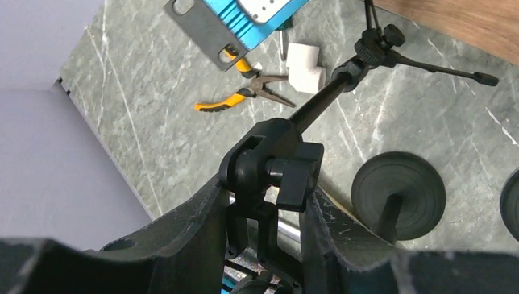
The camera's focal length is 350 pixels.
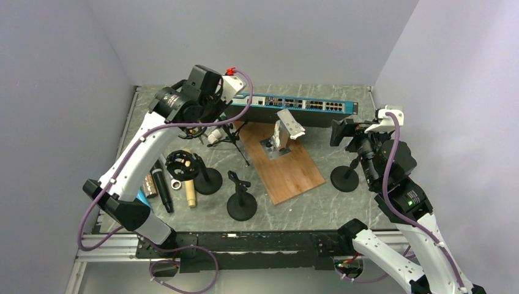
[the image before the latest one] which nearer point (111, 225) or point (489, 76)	point (489, 76)
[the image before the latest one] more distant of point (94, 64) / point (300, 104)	point (94, 64)
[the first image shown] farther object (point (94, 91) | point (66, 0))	point (94, 91)
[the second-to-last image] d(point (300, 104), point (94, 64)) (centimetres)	38.7
